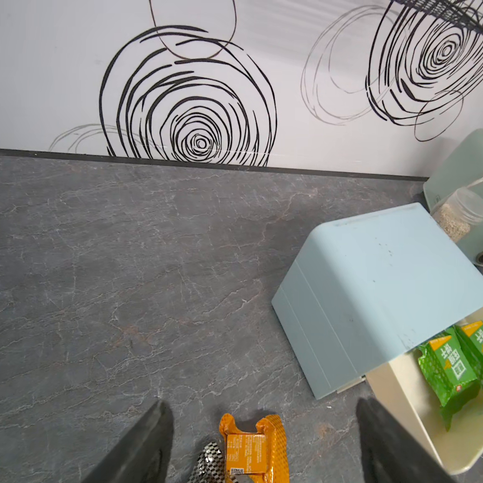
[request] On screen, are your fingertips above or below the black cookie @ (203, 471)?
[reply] above
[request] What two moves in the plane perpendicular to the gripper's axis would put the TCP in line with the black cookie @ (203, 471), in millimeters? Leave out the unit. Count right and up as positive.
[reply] (-59, -209)
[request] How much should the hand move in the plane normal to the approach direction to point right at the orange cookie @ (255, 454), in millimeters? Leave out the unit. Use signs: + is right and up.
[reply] (-9, -211)
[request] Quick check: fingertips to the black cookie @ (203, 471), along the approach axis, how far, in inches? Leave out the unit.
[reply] 3.5
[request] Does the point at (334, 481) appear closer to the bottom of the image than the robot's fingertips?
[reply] yes
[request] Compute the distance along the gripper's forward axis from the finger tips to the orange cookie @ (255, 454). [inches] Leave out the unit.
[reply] 4.1
